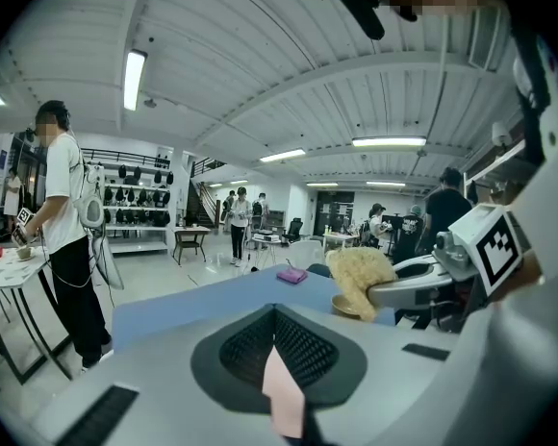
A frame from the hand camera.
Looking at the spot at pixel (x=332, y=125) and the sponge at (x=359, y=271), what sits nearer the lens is the sponge at (x=359, y=271).
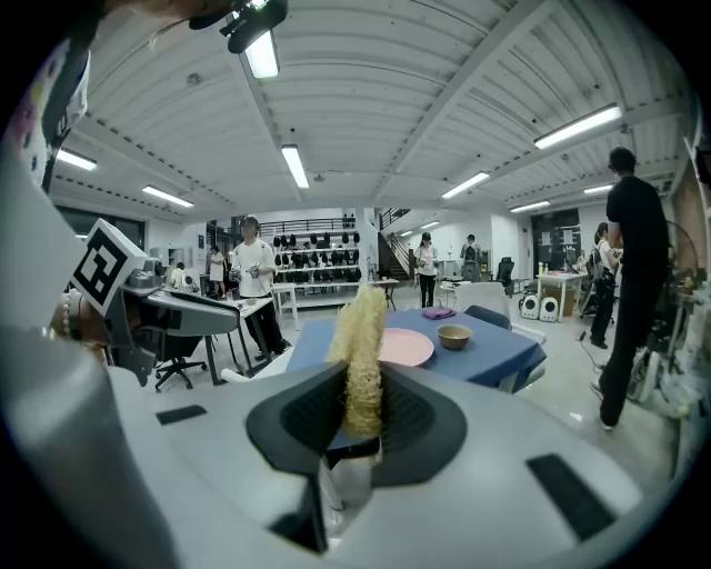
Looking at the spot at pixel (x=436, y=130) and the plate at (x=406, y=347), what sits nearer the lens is the plate at (x=406, y=347).
